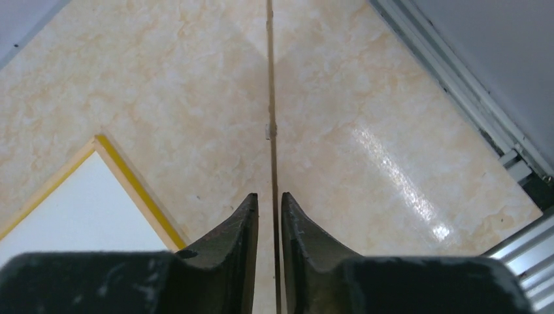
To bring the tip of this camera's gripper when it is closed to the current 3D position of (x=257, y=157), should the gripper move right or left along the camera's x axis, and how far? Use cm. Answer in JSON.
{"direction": "left", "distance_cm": 2.5}

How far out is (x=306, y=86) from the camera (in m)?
0.41

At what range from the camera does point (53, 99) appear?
1.582 feet

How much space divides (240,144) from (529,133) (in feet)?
1.34

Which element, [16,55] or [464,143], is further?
[16,55]

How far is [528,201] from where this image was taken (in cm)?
37.2

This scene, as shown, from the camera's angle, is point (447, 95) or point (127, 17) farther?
point (127, 17)

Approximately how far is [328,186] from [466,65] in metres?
0.25

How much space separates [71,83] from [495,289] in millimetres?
599

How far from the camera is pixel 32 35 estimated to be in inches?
19.22

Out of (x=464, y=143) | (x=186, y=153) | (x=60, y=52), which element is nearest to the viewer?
(x=464, y=143)

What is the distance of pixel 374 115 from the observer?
40.1 centimetres

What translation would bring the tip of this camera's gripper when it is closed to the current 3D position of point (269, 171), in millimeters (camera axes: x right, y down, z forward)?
(-8, -2, 277)

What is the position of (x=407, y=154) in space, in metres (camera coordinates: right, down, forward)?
(0.183, -0.007, 0.395)

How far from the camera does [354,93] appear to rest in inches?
15.92

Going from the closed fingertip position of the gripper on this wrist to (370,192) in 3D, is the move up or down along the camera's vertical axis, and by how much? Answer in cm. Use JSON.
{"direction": "down", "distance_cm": 2.8}

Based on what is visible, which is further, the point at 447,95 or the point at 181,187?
the point at 181,187

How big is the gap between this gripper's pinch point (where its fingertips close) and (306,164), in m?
0.27

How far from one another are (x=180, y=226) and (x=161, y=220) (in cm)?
3.1

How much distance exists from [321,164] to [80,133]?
406 millimetres

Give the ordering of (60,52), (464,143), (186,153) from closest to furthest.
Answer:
(464,143) < (186,153) < (60,52)

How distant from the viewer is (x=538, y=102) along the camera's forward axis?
1.162 feet

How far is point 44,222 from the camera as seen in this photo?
1.584 feet

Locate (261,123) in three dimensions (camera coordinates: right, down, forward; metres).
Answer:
(-0.023, -0.052, 0.426)

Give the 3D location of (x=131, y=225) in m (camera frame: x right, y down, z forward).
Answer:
(-0.238, 0.108, 0.459)

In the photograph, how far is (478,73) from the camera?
1.257 feet

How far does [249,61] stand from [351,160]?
212 millimetres
